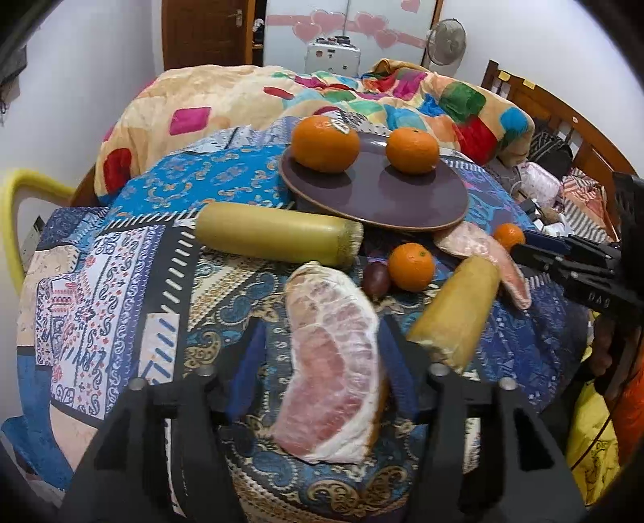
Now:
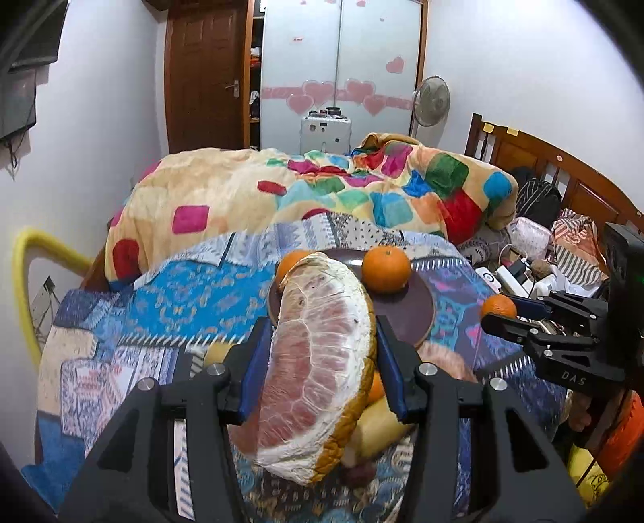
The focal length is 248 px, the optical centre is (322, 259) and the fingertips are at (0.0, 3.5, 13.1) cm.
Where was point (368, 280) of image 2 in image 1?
[393, 156]
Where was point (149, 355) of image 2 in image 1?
[129, 237]
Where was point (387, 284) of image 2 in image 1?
[414, 161]
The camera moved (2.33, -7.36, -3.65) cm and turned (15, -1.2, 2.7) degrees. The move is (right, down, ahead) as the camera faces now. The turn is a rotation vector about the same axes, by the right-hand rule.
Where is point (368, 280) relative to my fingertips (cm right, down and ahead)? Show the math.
Same point in image 1: (393, 156)
Lens distortion: too large to triangulate
Depth ≈ 29.9 cm
Right of the camera = (x - centre x) · depth / focal length = (368 - 322) · 29.9 / 248 = 5.5 cm
Down from the camera = (y - centre y) · depth / focal length = (280 - 259) · 29.9 / 248 = 2.5 cm
From the fingertips = (right, down, depth) - fingertips = (5.5, 2.5, 29.9) - (0.0, 3.5, 13.1) = (5.5, -1.0, 16.8) cm
Between the fingers? no
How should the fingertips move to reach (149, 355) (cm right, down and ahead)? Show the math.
Same point in image 1: (129, 237)
Lens distortion: too large to triangulate
Depth ≈ 21.4 cm
Right of the camera ≈ -19.6 cm
Down from the camera ≈ 10.8 cm
From the fingertips = (right, down, depth) - fingertips = (-19.6, 10.8, 21.4) - (0.0, 3.5, 13.1) = (-19.6, 7.3, 8.3) cm
Between the fingers? no
